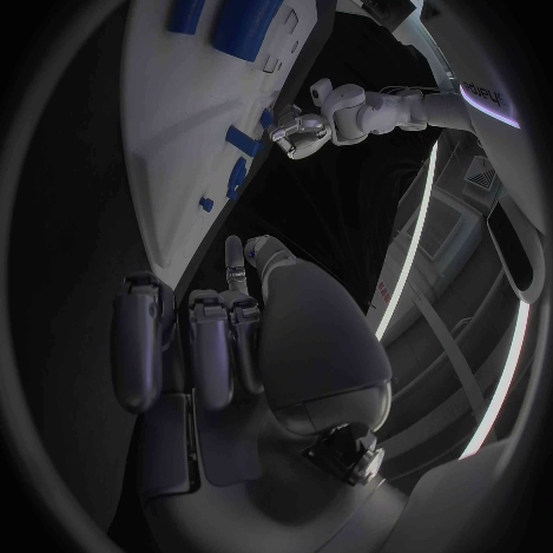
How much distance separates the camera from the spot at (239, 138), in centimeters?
About 14.2 centimeters.
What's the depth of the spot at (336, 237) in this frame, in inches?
About 35.1 inches.
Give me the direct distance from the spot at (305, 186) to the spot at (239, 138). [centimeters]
About 69.9 centimeters.
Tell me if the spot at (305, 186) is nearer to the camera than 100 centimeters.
Yes.
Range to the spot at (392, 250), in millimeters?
About 2059 millimeters.
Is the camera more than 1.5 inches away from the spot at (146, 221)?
Yes.
